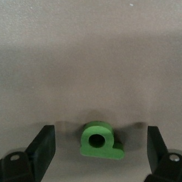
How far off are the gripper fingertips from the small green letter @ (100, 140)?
0.007 metres
